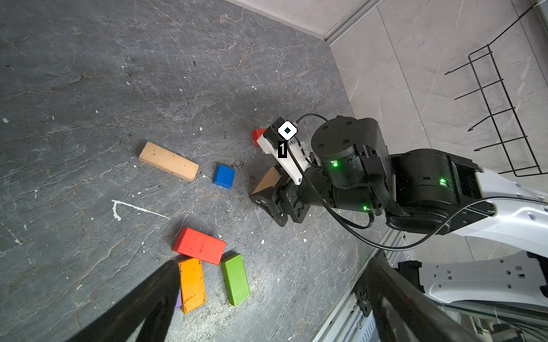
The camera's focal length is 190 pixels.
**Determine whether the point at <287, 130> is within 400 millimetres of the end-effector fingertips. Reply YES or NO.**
YES

